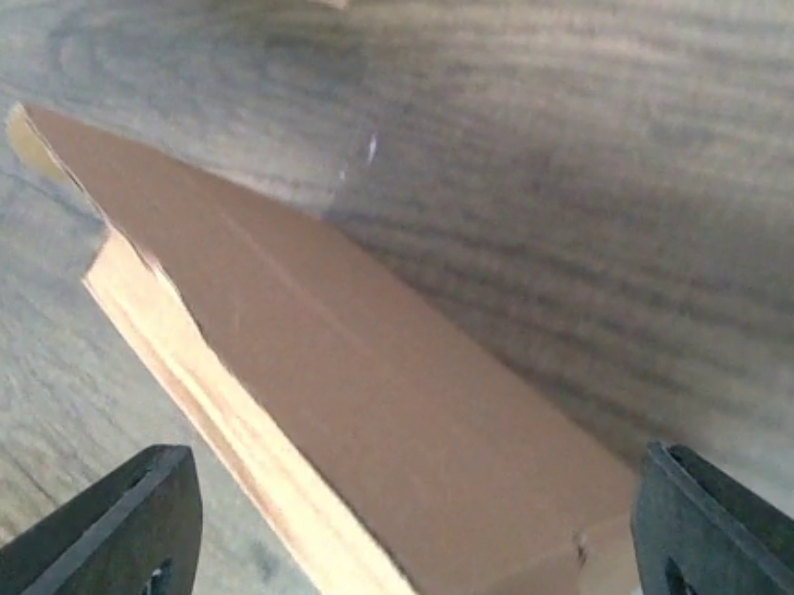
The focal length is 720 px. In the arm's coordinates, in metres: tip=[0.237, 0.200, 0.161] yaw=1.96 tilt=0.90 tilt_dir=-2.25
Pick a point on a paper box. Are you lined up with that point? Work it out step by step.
Paper box: at (448, 509)
Spot straight below the gripper: (672, 477)
Error right in the image: about -0.013 m
Error up in the image: about -0.005 m
Image right, in the arm's axes = (cos(yaw), sin(yaw)) = (cos(1.96), sin(1.96)) = (-0.379, 0.925)
Image up, in the arm's axes = (-sin(yaw), cos(yaw)) = (-0.925, -0.379)
Move = error right * image right + error up * image up = -0.013 * (-0.379, 0.925) + (-0.005) * (-0.925, -0.379) = (0.010, -0.010) m
Goal = tip + move = (0.237, 0.200) + (0.010, -0.010) = (0.247, 0.190) m
Distance to move = sqrt(0.010^2 + (-0.010)^2) = 0.014 m
Lined up (within 0.02 m)? 0.014 < 0.02, so yes
